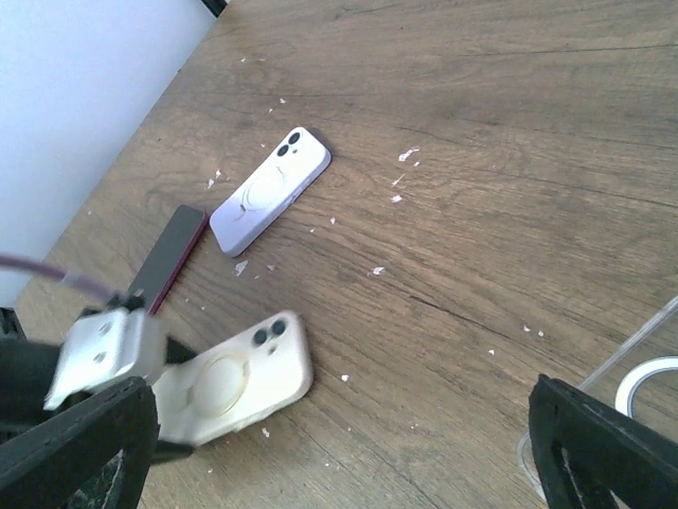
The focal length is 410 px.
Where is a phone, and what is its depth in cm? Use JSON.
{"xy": [300, 158], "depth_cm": 42.8}
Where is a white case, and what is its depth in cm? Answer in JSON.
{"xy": [210, 397], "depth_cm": 32.2}
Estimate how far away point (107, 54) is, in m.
0.757
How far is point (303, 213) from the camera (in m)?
0.407
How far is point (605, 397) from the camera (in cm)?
21.2
